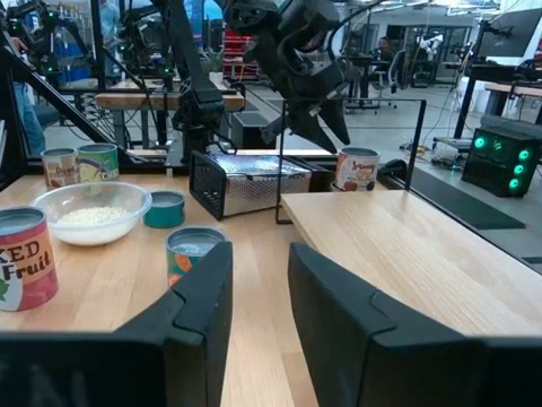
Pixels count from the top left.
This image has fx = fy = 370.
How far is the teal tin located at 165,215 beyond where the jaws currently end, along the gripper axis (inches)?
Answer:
The remaining forward travel before the fingers are even with the teal tin located at 165,215 is 15.1 inches.
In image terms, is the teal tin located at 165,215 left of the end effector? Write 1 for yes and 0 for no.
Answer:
1
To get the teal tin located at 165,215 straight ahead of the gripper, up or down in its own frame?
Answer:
In the gripper's own frame, pointing straight at the teal tin located at 165,215 requires the gripper to move down.
